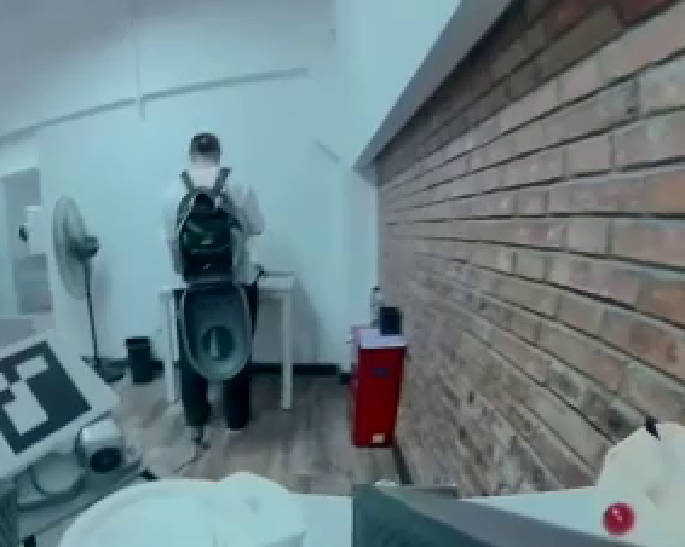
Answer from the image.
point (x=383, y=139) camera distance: 5 ft
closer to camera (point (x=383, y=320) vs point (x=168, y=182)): point (x=383, y=320)
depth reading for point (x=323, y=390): 8 ft
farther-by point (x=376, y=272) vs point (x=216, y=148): 2 ft
